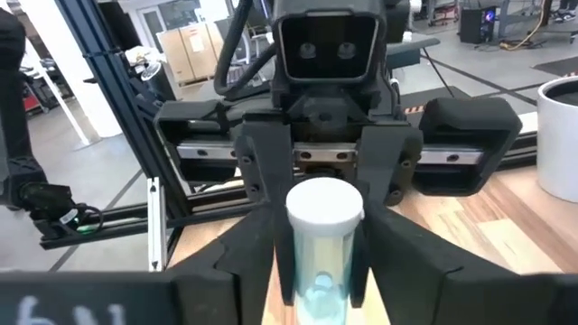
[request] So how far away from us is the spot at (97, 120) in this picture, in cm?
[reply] The depth is 360.6 cm.
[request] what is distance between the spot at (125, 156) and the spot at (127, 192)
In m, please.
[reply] About 0.911 m apart.
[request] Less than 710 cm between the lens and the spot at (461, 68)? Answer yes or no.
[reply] yes
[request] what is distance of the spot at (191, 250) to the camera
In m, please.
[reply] It's about 0.467 m away.
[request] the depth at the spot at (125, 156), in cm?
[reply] The camera is 312.2 cm from the spot at (125, 156).
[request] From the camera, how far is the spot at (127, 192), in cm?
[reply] It's roughly 238.6 cm from the lens.
